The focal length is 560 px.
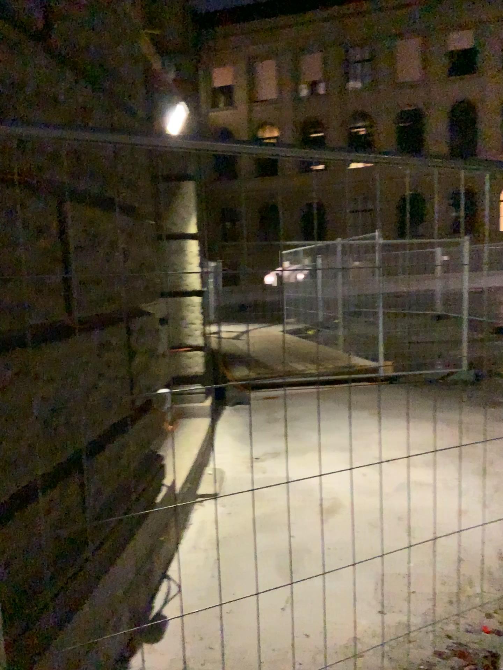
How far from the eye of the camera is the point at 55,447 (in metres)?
1.89

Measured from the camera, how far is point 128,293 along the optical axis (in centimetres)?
268

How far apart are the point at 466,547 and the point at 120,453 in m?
1.94

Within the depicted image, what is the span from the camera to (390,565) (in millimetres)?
2979

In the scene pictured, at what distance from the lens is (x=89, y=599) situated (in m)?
2.05

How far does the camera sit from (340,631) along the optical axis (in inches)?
98.3

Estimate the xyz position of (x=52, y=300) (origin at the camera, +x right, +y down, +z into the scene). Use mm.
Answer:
(-699, -94, 1972)

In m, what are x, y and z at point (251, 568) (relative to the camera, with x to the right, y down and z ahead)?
(0.01, 1.28, 2.96)

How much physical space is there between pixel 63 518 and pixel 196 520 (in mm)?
1768

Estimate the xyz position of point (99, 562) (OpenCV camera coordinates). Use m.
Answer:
(-0.56, 0.87, 2.07)

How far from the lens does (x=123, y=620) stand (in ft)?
7.10

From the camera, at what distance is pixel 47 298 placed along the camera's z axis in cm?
195

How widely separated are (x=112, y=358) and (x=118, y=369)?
0.08 m

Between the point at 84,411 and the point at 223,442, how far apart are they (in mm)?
2353

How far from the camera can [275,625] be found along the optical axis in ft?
8.27

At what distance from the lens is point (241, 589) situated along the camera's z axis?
2.79 meters
